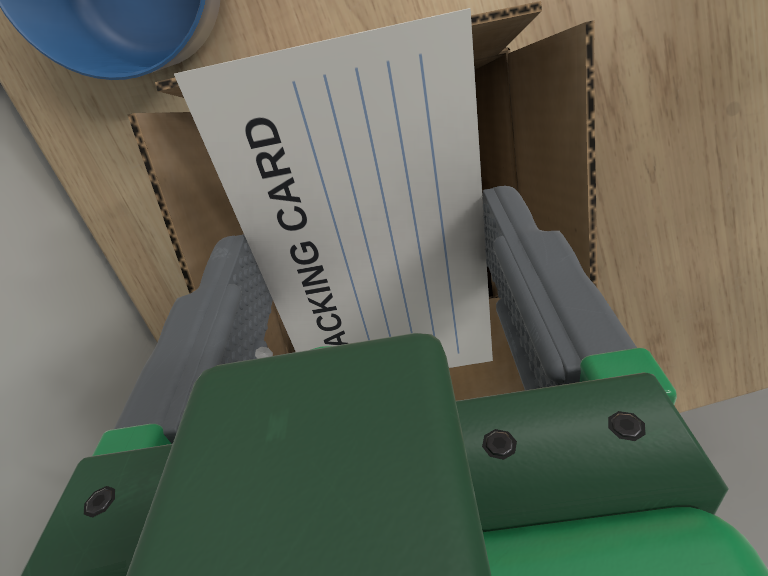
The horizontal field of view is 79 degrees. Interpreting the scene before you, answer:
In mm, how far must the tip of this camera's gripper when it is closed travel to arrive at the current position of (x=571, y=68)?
114

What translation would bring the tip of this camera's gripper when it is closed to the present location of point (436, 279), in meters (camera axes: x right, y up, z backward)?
(0.023, -0.011, -0.007)

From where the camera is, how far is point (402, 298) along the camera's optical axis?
0.554ft

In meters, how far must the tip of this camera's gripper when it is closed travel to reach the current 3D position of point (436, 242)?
0.022

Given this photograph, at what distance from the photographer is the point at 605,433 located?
0.065 m

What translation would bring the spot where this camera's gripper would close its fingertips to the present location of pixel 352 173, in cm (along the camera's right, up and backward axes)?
(-0.5, 2.0, 1.9)

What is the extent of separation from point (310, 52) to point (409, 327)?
0.100 meters

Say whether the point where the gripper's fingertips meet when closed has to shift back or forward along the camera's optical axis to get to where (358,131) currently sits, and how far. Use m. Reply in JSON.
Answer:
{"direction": "back", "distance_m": 0.027}

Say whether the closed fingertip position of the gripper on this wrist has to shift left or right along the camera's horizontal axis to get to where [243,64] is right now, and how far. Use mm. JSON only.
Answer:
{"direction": "left", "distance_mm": 31}

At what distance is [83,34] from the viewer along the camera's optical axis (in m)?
0.350

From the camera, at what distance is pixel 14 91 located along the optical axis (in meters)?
0.382

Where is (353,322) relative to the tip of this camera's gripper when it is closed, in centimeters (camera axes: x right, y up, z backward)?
(-0.7, -2.7, -1.7)

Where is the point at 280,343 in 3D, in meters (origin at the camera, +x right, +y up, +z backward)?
(-0.067, -0.036, -0.303)

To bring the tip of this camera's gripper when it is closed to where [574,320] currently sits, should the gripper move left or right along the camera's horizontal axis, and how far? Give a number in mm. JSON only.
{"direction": "right", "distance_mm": 43}

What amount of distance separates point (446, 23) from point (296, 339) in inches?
4.60

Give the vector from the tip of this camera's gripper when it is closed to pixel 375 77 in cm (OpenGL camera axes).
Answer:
(0.2, 4.1, 3.5)

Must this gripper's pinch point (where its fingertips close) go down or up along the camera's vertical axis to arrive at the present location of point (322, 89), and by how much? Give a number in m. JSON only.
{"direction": "up", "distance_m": 0.039}

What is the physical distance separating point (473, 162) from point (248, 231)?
73 millimetres

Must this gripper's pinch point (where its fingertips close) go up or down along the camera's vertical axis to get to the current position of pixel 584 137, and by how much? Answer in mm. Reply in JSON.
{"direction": "up", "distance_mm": 47}

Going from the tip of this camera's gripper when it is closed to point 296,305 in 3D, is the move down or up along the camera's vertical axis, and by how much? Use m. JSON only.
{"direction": "down", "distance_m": 0.020}
